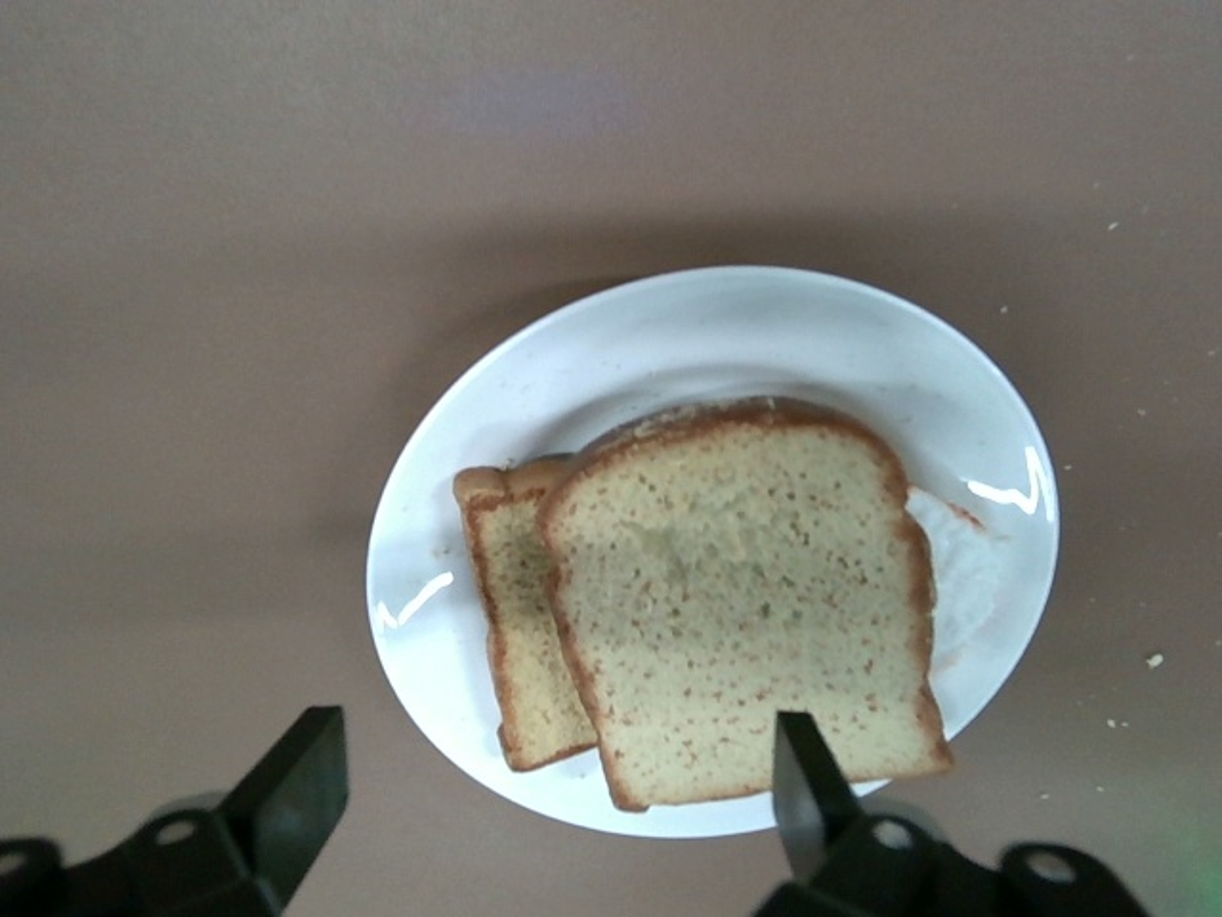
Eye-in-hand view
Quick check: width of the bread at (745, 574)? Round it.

Roughly 11 cm

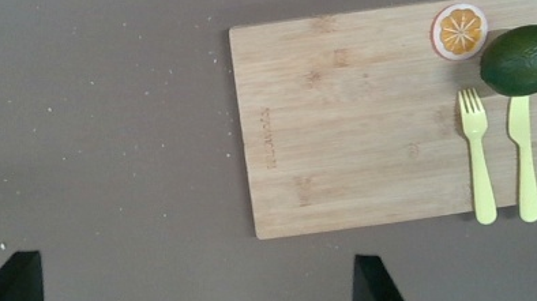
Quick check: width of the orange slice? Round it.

Roughly 6 cm

